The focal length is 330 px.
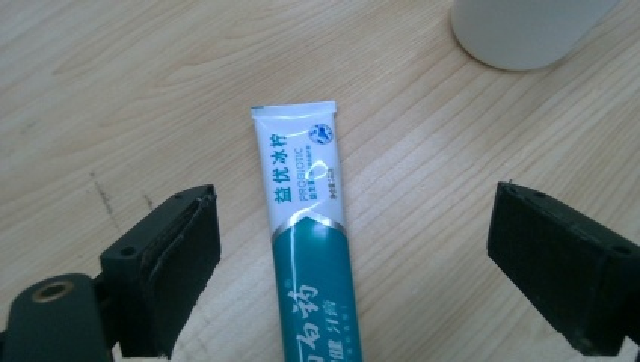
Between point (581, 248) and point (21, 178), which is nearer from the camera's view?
point (581, 248)

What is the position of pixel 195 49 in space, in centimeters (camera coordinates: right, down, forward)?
(-8.0, -8.4, 20.8)

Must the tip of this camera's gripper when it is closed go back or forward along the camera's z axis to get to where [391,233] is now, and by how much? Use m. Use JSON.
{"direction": "forward", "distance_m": 0.050}

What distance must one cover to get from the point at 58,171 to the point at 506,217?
9.02 inches

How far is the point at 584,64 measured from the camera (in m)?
0.180

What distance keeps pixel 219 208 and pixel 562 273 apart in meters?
0.149

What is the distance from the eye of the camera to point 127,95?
0.202m

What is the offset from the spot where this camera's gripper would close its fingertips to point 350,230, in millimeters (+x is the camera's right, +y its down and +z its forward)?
(6, 17, 52)

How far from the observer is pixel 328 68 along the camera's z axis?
0.639 ft

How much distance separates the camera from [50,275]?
6.79 inches

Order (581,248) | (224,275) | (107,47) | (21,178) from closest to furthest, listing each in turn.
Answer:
(581,248)
(224,275)
(21,178)
(107,47)

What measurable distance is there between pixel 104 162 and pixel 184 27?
3.93 inches

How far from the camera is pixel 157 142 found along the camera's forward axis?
0.190 meters

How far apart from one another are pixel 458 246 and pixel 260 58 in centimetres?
15.6

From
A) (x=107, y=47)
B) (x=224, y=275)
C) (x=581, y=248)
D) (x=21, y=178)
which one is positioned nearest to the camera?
(x=581, y=248)

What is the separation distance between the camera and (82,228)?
179 millimetres

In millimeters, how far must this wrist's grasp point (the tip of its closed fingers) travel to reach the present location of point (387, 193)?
61

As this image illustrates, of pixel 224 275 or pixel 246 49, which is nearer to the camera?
pixel 224 275

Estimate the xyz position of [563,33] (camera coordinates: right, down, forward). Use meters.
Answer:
(0.115, -0.069, 0.153)

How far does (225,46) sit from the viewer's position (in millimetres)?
207

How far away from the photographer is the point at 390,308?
0.502 feet

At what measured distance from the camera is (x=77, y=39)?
22.0 centimetres

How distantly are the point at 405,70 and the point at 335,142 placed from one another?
6.4cm

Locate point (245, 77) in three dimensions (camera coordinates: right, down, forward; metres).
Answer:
(-0.045, -0.063, 0.198)

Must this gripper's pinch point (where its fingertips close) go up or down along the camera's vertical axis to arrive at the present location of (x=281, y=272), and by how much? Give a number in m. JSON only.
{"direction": "down", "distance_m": 0.032}

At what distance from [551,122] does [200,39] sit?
212 mm

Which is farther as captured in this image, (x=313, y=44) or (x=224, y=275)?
(x=313, y=44)
